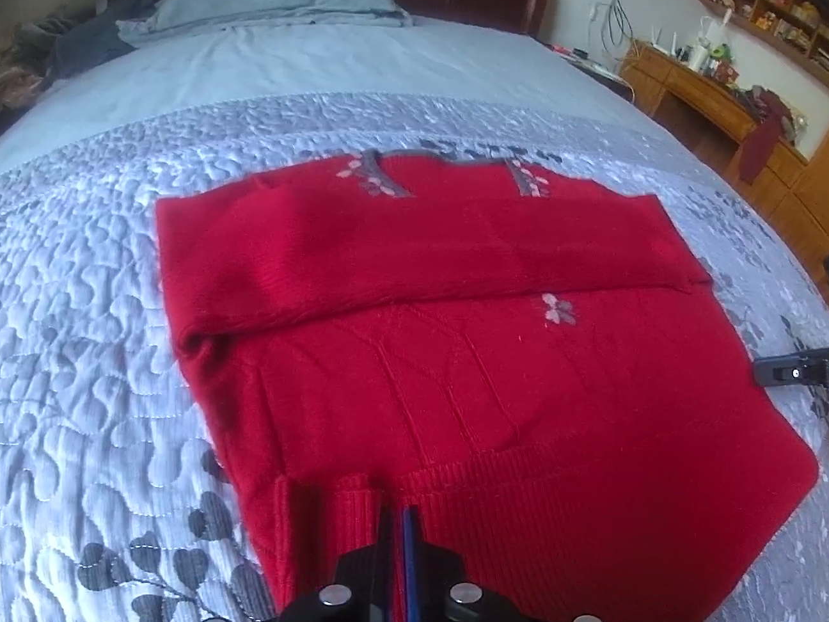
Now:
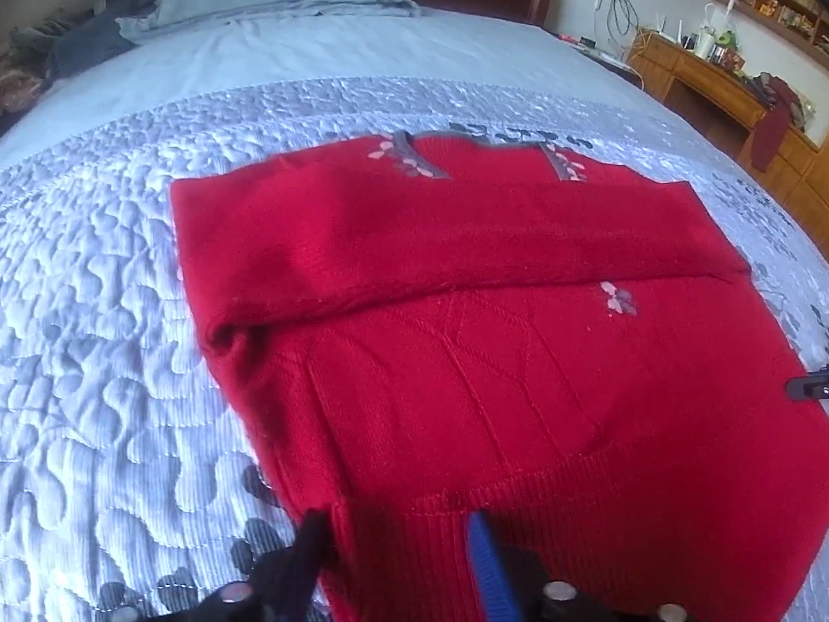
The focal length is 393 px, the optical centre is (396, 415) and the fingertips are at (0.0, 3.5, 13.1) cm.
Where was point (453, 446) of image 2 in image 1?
[378, 438]
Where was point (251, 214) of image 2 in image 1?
[222, 234]
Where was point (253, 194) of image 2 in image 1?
[227, 214]
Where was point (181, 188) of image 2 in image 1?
[165, 207]
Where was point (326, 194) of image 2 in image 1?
[289, 215]
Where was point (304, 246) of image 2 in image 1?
[265, 265]
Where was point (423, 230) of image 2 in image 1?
[375, 247]
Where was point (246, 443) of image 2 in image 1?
[206, 431]
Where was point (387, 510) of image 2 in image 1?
[316, 487]
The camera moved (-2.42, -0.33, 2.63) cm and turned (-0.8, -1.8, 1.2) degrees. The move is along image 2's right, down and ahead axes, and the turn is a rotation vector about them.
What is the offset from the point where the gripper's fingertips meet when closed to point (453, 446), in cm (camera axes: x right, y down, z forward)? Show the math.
Same point in image 1: (378, 438)
Lens distortion: small
Corrected for the turn = (378, 438) rotated by (0.8, 1.8, -1.2) degrees = (391, 433)
Shift in x = 391 - 453 = -62 px
Pixels from centre = 391 - 396 = -5 px
Depth = (focal length × move right - pixels from centre × move ahead) / shift = (393 × (-2.42) - (-5) × 2.63) / (-62) = (-951.06 - (-13.15)) / (-62) = -937.91 / (-62) = 15.1 cm
Right of the camera = (x - centre x) × depth / focal length = (453 - 396) × 15.1 / 393 = 2.2 cm
Down from the camera = (y - centre y) × depth / focal length = (446 - 415) × 15.1 / 393 = 1.2 cm
From the fingertips = (right, down, depth) - fingertips = (2.2, 1.2, 15.1) - (0.0, 3.5, 13.1) = (2.2, -2.3, 2.0) cm
Between the fingers? no
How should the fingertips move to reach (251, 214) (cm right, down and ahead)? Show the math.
Same point in image 1: (222, 234)
Lens distortion: too large to triangulate
Estimated depth ≈ 18.9 cm
Right of the camera ≈ -8.1 cm
Down from the camera ≈ -11.3 cm
From the fingertips = (right, down, depth) - fingertips = (-8.1, -11.3, 18.9) - (0.0, 3.5, 13.1) = (-8.1, -14.8, 5.8) cm
Between the fingers? no
